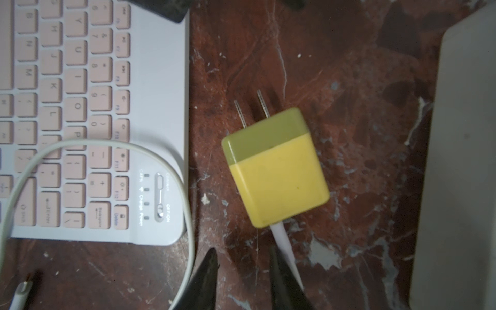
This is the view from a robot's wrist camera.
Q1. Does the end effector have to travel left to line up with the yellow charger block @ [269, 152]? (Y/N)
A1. N

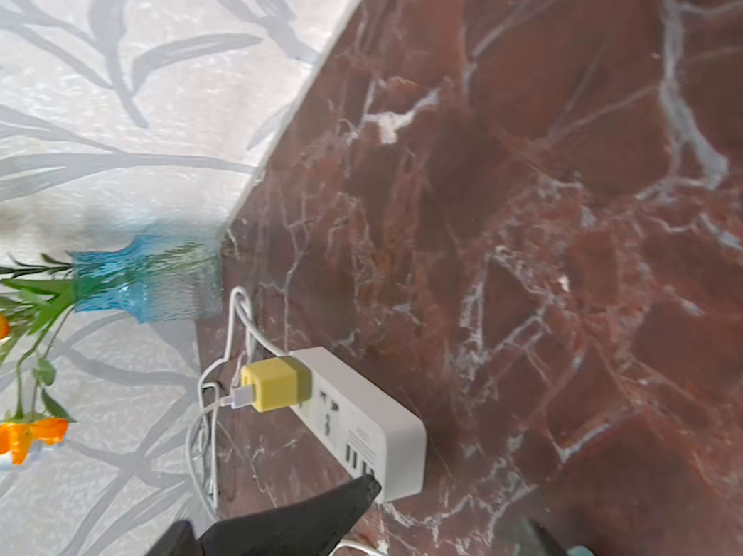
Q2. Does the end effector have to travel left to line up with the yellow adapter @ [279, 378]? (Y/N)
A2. Y

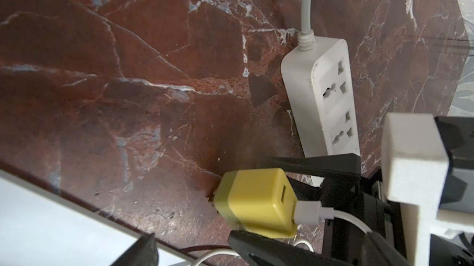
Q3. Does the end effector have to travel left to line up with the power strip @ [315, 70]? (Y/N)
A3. N

